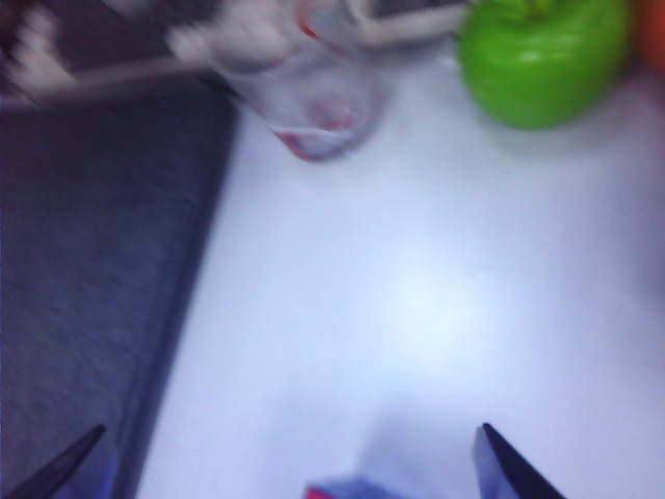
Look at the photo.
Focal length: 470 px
Give me the range from the camera to pixel (22, 247).
1: 0.164 metres
2: 0.358 metres
2
How long would a straight line from pixel (126, 63) to pixel (610, 137) be?
1: 0.187 metres
2: 0.350 metres
3: 0.655 metres
2
From this vantage point, how far off is pixel (278, 477)?
1: 0.137 metres
2: 0.250 metres
3: 0.075 metres
2
